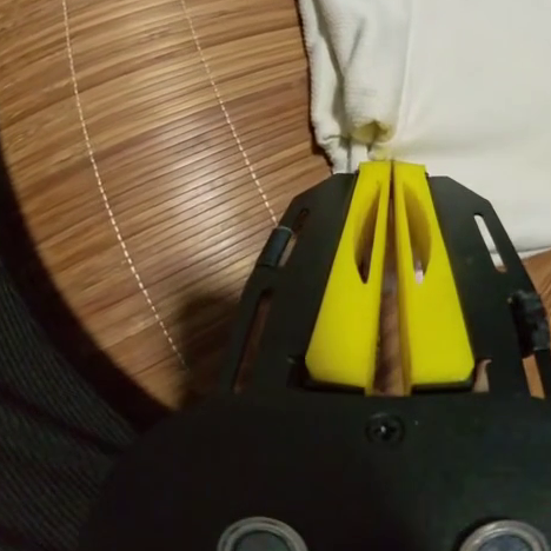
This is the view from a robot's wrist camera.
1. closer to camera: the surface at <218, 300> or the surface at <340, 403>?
surface at <340, 403>
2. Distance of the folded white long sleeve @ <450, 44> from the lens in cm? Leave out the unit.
16.1
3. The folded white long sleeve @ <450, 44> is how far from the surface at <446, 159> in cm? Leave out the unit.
8.5
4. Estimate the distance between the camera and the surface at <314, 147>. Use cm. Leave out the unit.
17.3
